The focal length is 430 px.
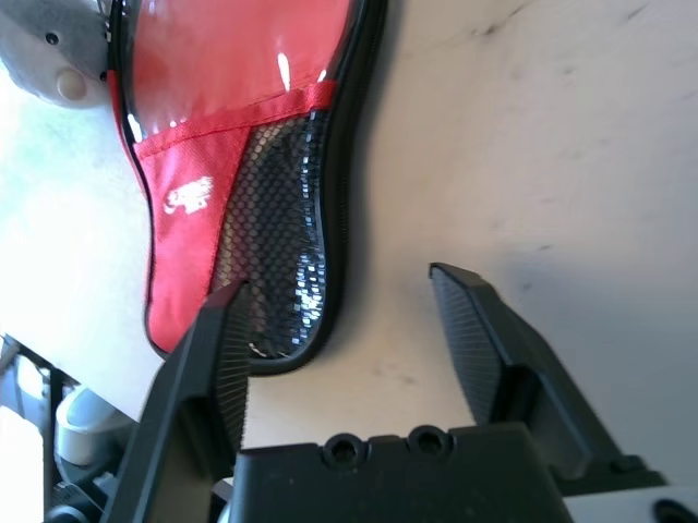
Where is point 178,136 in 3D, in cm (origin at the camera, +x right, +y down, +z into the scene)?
(-9.8, -7.4, 25.4)

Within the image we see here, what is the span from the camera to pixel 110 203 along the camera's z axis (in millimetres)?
315

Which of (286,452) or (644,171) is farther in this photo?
(644,171)

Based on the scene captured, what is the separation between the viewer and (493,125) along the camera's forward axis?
18.3cm

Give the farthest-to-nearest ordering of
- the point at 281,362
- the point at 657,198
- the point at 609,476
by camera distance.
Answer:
the point at 281,362 > the point at 657,198 > the point at 609,476

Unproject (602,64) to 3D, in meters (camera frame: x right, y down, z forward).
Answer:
(0.100, -0.076, 0.164)

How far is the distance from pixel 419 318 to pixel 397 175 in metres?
0.069

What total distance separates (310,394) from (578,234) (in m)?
0.155

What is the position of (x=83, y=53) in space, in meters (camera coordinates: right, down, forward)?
(-0.174, -0.139, 0.284)

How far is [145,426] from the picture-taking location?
7.8 cm

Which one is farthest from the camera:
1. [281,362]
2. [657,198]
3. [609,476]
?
[281,362]

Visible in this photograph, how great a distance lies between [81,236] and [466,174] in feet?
0.982

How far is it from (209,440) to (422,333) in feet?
0.432

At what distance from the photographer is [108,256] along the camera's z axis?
320 mm

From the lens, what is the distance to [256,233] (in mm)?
224

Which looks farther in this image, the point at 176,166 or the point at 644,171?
the point at 176,166

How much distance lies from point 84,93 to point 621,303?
343 millimetres

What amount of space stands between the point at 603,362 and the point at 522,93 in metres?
0.113

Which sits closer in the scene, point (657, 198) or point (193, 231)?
point (657, 198)

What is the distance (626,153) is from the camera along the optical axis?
0.533 ft

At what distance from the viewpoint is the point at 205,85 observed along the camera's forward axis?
0.796 ft

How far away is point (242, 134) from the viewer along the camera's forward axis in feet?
0.745

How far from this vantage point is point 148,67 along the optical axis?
0.878 feet
